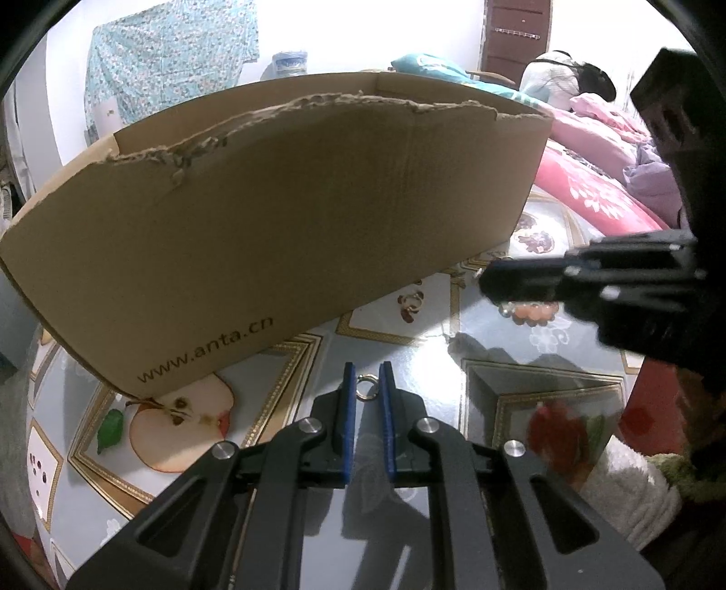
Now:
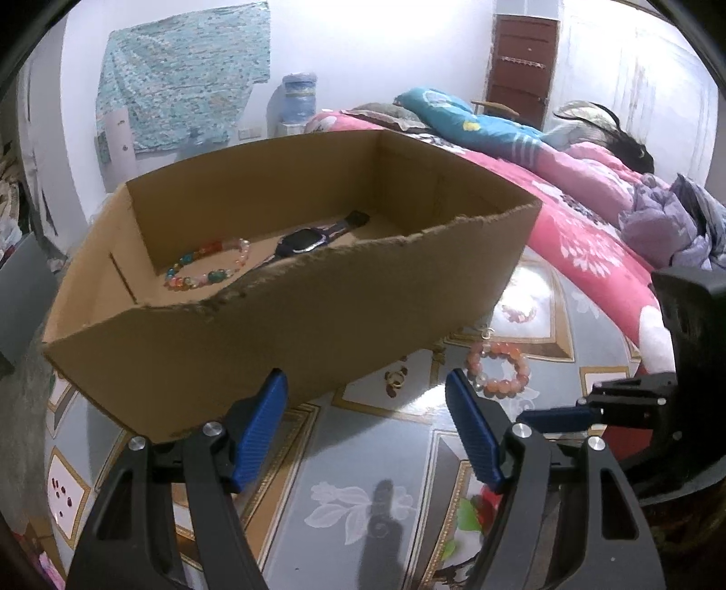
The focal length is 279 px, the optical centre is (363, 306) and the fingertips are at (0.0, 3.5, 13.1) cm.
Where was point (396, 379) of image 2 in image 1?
[412, 303]
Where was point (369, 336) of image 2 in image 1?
[380, 235]
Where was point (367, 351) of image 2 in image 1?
[378, 260]
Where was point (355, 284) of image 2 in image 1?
[362, 150]
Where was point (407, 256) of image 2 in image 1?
[419, 129]
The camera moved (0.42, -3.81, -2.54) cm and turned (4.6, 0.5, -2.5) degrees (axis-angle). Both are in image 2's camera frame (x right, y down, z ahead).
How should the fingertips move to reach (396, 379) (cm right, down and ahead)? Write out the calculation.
Same point in image 1: (412, 303)
Lens distortion: small
Corrected for the turn = (412, 303) rotated by (-4.6, -0.5, 2.5) degrees = (409, 328)
Parallax in y = 328 - 379 = -51 px
Pixels from centre = 328 - 306 = 22 px
Depth = (focal length * move down - pixels from centre * move ahead) / parallax = (279 * (-3.81) - 22 * (-2.54)) / (-51) = (-1062.99 - (-55.88)) / (-51) = -1007.11 / (-51) = 19.7 cm
Right of the camera ~ 2.4 cm
Down from the camera ~ 5.3 cm
From the fingertips = (right, down, depth) - fingertips = (2.4, 5.3, 19.7) - (0.0, 3.5, 13.1) = (2.4, 1.8, 6.6) cm
Would the fingertips close on that exact spot? no
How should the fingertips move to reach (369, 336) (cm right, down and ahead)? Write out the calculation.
Same point in image 1: (380, 235)
Lens distortion: small
Corrected for the turn = (380, 235) rotated by (-4.6, -0.5, 2.5) degrees = (380, 259)
Parallax in y = 259 - 336 = -77 px
Pixels from centre = 259 - 306 = -47 px
Depth = (focal length * move down - pixels from centre * move ahead) / parallax = (279 * (-3.81) - (-47) * (-2.54)) / (-77) = (-1062.99 - 119.38) / (-77) = -1182.37 / (-77) = 15.4 cm
Right of the camera = (x - centre x) * depth / focal length = (369 - 363) * 15.4 / 279 = 0.3 cm
Down from the camera = (y - centre y) * depth / focal length = (336 - 306) * 15.4 / 279 = 1.7 cm
From the fingertips = (right, down, depth) - fingertips = (0.3, 1.7, 15.4) - (0.0, 3.5, 13.1) = (0.3, -1.8, 2.3) cm
Would the fingertips close on that exact spot? no
